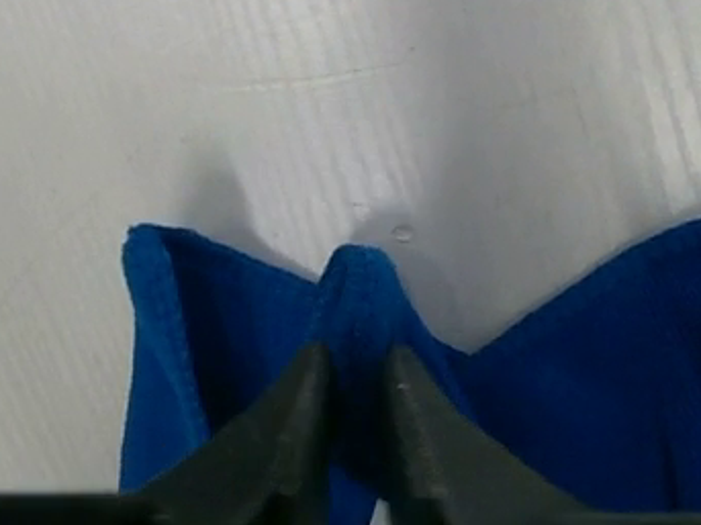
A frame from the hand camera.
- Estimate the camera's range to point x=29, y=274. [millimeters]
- ~184 millimeters.
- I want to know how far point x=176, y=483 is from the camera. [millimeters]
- ~82 millimeters.
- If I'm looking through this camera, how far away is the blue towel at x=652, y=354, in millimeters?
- ~150 millimeters.
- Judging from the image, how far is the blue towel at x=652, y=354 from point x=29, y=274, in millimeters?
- ~135 millimeters.
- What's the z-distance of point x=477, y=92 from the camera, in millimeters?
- ~150 millimeters.
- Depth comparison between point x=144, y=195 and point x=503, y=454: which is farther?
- Point x=144, y=195.
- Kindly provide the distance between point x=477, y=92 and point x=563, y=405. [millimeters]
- ~63 millimeters.
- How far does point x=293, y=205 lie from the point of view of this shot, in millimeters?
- ~165 millimeters.
